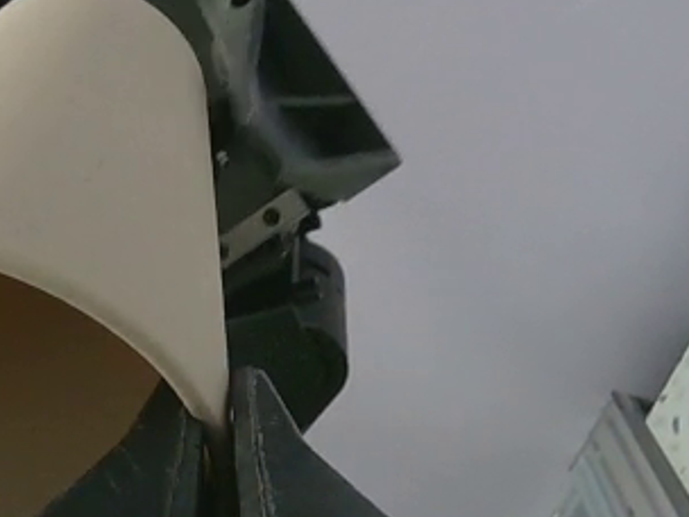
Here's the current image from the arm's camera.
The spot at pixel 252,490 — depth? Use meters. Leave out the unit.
0.091

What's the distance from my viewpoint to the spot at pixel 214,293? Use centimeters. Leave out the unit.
13.8

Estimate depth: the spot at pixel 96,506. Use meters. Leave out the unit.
0.083

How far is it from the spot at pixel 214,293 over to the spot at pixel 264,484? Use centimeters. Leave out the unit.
5.1

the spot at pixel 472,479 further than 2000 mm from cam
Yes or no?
no

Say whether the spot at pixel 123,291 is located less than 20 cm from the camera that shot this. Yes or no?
yes

